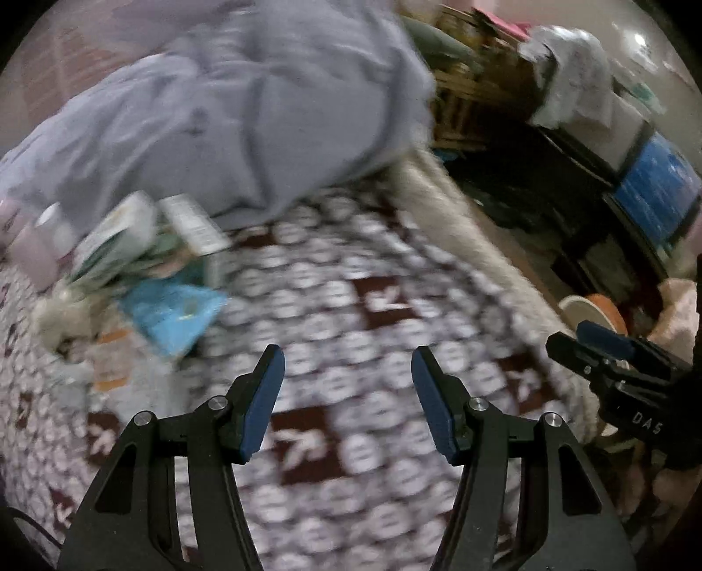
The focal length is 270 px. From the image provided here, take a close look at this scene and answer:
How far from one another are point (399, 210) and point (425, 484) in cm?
25.4

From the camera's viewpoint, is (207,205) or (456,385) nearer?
(456,385)

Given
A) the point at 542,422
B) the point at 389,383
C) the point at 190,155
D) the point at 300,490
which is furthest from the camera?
the point at 190,155

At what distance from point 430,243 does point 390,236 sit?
4.0 cm

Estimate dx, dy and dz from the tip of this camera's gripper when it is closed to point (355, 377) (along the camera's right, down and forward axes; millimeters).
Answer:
(6, 33, 65)

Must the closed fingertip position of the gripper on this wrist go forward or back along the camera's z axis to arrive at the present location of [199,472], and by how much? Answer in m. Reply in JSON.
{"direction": "back", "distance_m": 0.083}

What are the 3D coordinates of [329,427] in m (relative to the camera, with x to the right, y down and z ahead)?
(-0.013, 0.098, 0.172)

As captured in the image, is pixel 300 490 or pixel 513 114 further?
pixel 513 114

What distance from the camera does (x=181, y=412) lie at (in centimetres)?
17.4

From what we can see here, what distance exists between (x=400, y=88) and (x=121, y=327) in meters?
0.342

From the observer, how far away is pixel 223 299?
0.661ft

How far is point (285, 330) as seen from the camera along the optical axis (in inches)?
8.77

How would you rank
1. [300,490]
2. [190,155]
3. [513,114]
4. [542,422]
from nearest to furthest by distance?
[542,422], [300,490], [190,155], [513,114]

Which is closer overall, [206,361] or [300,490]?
[300,490]

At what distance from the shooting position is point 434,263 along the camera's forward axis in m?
0.247

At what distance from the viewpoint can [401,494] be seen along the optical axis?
140mm

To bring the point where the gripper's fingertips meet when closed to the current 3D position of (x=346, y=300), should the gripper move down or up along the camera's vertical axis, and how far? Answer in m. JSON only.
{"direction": "up", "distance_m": 0.023}

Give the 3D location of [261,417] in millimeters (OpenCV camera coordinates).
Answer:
(-29, 44, 81)

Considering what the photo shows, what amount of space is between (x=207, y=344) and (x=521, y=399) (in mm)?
269

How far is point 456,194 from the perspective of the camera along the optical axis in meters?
0.263

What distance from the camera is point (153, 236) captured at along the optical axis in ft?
0.639

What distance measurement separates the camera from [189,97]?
7.83 inches

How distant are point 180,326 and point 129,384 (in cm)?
7.6

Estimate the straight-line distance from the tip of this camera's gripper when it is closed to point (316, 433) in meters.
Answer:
0.081

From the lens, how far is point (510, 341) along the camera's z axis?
0.648 ft

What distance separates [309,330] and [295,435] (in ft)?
0.287

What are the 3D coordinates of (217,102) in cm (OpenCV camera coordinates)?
(-13.0, -18.5, 20.1)
